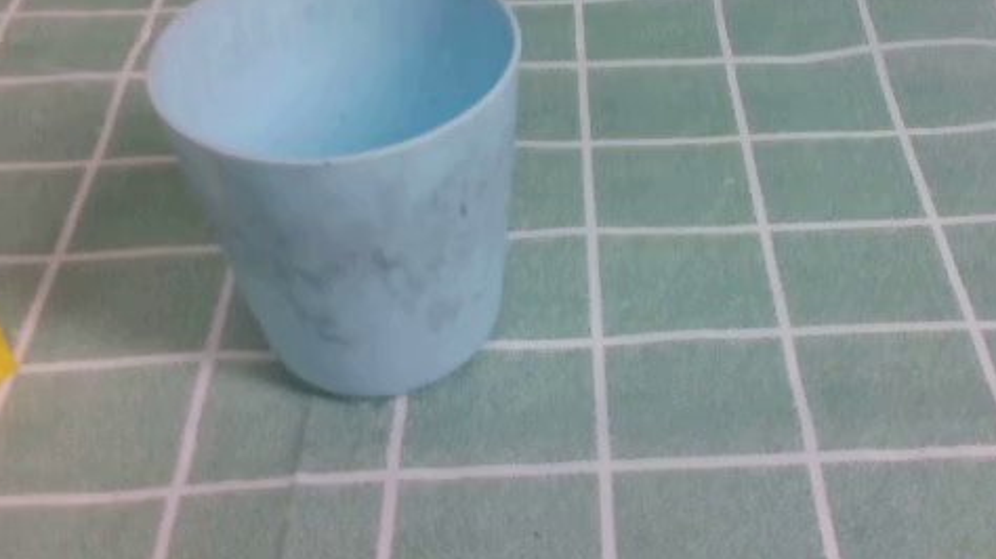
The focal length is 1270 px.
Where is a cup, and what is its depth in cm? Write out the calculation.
Position in the image: (349, 171)
Opposite edges: (185, 175), (511, 175)
Span in the image = 511 - 185 = 326 px
Actual span ~ 7.2 cm
Depth = focal length * actual span / span in the image = 1270 * 7.2 / 326 = 28.0 cm
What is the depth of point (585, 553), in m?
0.287
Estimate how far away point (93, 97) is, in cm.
41.6
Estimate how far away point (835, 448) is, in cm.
31.2
